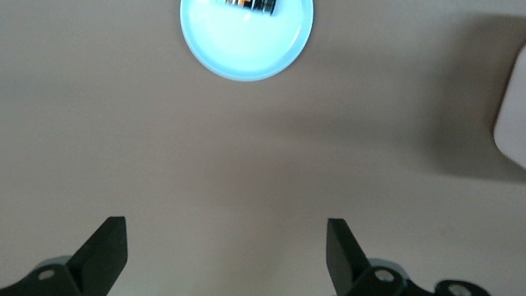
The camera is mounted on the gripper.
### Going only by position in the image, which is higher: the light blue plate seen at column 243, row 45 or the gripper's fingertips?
the light blue plate seen at column 243, row 45

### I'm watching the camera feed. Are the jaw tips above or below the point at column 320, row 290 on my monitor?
above

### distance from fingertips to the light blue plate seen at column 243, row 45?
0.369 metres

